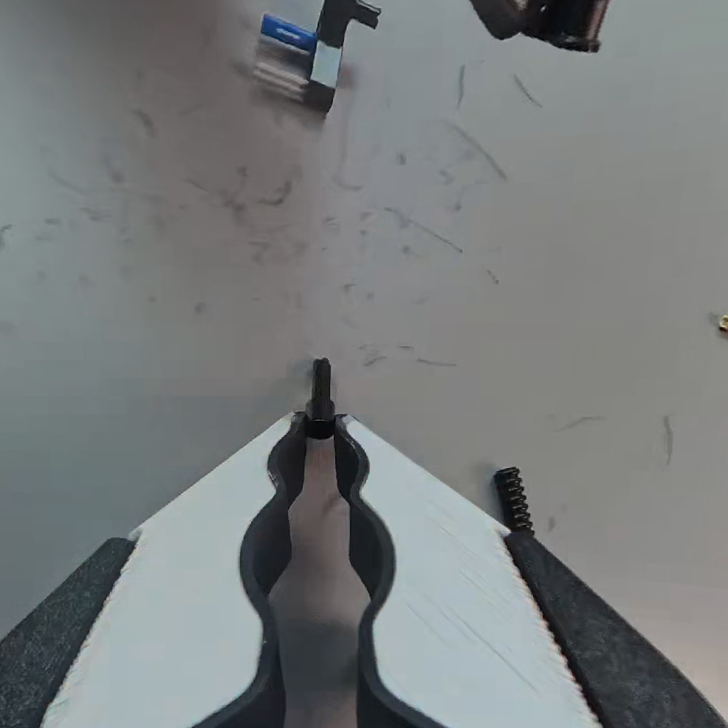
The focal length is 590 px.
Camera-wise, pixel column 107, row 2 or pixel column 60, row 396, which is closer? -> pixel column 60, row 396
What's the range from the camera to pixel column 221, row 253 (centimeters)? Number only. -> 16.5
Looking at this photo, what's the depth of pixel column 669, row 586 (centimeters)? Number only. -> 17.5
